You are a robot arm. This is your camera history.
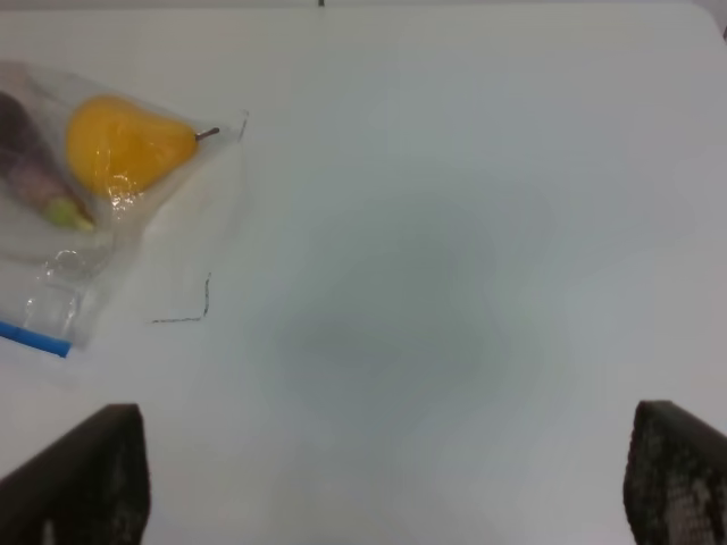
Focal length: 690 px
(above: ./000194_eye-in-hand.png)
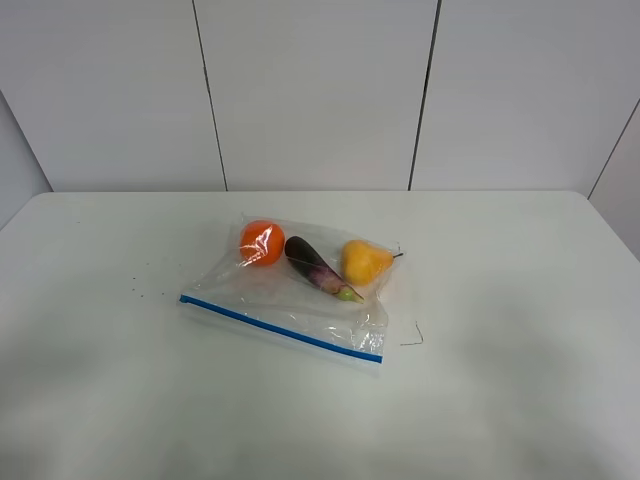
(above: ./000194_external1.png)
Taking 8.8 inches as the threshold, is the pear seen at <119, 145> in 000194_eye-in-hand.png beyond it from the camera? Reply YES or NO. YES.
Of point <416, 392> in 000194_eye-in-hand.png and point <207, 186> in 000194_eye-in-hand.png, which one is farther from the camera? Point <207, 186> in 000194_eye-in-hand.png.
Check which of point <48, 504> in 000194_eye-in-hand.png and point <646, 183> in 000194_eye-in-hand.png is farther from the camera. Point <646, 183> in 000194_eye-in-hand.png.
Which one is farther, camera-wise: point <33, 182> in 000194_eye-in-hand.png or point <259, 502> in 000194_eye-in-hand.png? Point <33, 182> in 000194_eye-in-hand.png.
